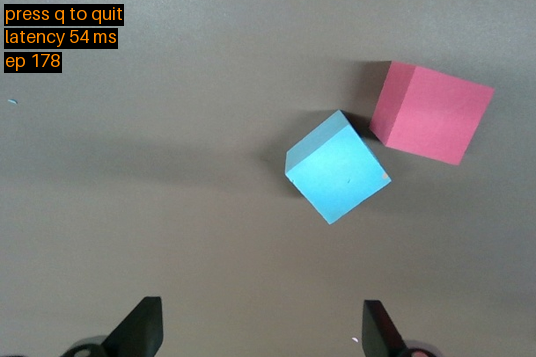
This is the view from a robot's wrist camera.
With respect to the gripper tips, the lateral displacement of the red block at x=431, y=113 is 12 cm to the right.
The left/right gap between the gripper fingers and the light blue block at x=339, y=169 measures 5 cm to the right.
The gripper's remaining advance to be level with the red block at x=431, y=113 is 9 cm.
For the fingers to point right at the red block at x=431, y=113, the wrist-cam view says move up.
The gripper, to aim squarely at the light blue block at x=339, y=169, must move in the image up.
